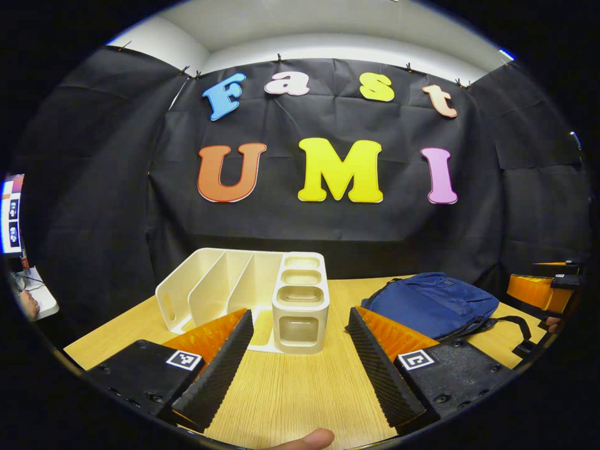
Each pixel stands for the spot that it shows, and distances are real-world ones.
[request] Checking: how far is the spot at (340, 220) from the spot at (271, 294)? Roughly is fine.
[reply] about 42 centimeters
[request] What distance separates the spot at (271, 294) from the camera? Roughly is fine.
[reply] about 51 centimeters
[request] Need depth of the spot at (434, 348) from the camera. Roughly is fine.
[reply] about 6 centimeters
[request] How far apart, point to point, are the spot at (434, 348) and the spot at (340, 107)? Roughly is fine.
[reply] about 95 centimeters
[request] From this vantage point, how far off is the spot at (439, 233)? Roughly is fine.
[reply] about 71 centimeters
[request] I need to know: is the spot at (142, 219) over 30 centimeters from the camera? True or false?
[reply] true
